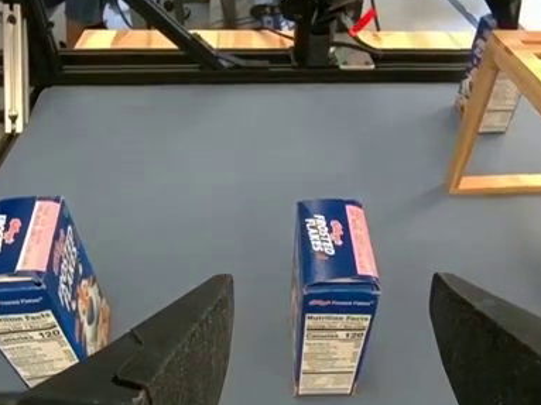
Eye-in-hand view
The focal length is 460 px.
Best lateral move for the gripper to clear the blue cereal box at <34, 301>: right.
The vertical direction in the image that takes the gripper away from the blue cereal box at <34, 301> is up.
